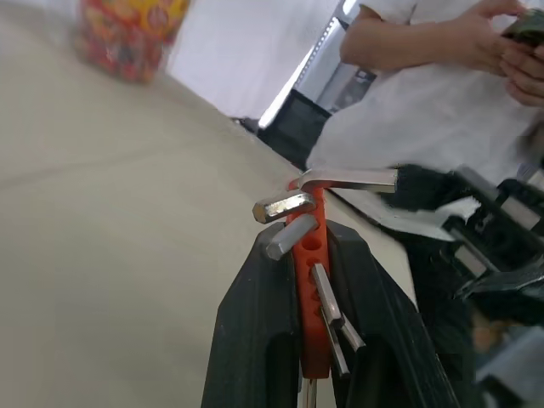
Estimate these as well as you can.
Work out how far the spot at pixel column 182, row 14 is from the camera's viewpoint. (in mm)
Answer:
Somewhere near 517 mm.
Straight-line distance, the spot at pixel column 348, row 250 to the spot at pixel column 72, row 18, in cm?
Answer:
About 56.9 cm.
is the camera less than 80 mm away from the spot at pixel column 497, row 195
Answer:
No.
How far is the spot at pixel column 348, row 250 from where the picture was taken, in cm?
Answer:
Depth: 7.4 cm.
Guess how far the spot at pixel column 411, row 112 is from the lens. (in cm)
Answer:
Depth: 62.6 cm.
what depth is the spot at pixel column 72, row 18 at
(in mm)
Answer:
About 468 mm from the camera.
